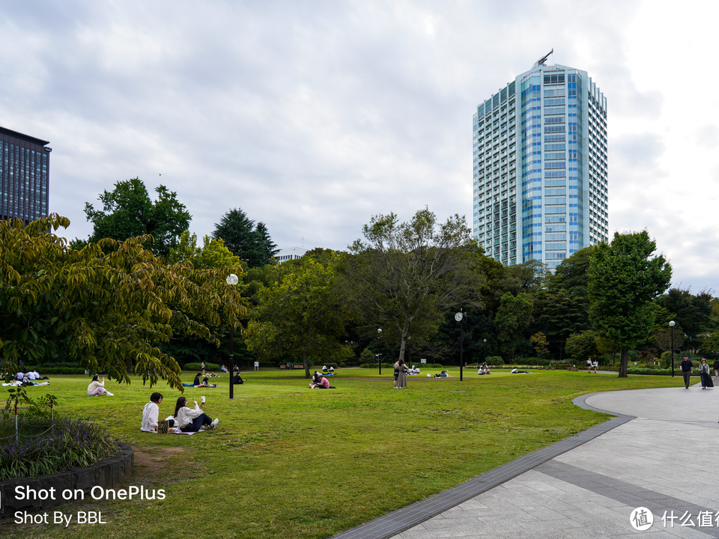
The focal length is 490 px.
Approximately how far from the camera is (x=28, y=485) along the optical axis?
554cm

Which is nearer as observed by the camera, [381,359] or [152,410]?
[152,410]

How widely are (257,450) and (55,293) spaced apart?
4860mm

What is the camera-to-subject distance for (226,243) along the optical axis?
233 ft

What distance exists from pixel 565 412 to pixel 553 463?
818cm

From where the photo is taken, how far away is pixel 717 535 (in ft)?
16.3

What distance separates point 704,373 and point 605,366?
32.0 meters

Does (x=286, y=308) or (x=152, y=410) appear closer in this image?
(x=152, y=410)

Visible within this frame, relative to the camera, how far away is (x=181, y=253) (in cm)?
4276

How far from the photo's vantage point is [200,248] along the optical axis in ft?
151

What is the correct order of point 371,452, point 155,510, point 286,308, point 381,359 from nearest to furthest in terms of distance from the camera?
point 155,510 < point 371,452 < point 286,308 < point 381,359

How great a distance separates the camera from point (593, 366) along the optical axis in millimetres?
51019

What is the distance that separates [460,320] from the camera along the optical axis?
106 feet

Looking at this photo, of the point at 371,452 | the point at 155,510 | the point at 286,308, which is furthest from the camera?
the point at 286,308

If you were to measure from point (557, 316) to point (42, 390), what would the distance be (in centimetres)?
5947

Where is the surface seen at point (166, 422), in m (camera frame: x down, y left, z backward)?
(3.40, 4.28, -10.91)

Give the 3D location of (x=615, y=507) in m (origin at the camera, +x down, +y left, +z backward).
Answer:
(2.80, -3.00, -5.84)

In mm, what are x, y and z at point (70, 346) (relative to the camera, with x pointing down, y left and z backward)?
(909, 3416, -5801)

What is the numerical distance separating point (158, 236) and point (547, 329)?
50380mm

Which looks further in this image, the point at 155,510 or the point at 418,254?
the point at 418,254

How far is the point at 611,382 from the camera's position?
1243 inches

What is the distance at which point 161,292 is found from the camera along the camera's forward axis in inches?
239

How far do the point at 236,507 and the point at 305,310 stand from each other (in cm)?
3249
